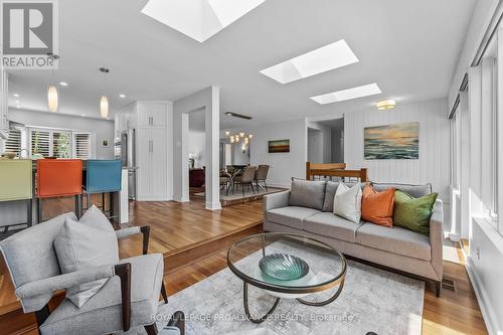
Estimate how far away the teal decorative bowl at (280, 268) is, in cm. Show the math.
Edge pixels: (258, 266), (309, 266)
Actual size ≈ 38.7 cm
Apparent size = 309 - 258 = 51 px
Focal length ≈ 210 px
Distance = focal length * actual size / apparent size = 210 * 38.7 / 51 = 159.4 cm
